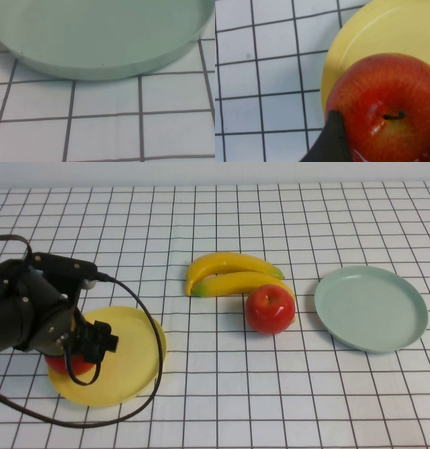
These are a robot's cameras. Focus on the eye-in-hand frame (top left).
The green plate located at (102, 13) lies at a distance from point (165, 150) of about 16.4 centimeters.
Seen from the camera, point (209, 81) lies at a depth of 33.9 centimeters.
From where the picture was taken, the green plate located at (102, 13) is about 41.5 centimeters away.
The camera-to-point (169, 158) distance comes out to 28.8 centimeters.
